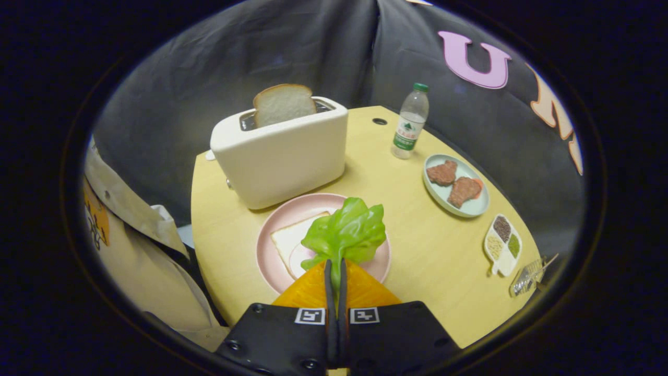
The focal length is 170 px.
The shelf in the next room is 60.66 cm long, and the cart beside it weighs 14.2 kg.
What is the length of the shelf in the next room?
The shelf in the next room is 60.66 cm long.
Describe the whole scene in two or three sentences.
A gripper with orange and black fingers holds a green leaf over a pink plate with a slice of bread on it. Around it on a light wooden table are a white toaster with bread in it, a clear bottle with a green cap, a plate of brown meat-like pieces and a small divided dish. Dark fabric hangs behind the table, with colourful letters on it.
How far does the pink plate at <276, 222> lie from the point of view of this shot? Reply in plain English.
The pink plate at <276, 222> sits about 26.0 cm away.
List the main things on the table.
Toaster, bread, bottle, pink plate, leaf, pale plate with brown pieces, divided dish
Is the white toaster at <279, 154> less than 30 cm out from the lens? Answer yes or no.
yes
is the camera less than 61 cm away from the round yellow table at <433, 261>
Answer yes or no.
yes
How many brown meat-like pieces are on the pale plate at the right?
There are two brown pieces on the plate.
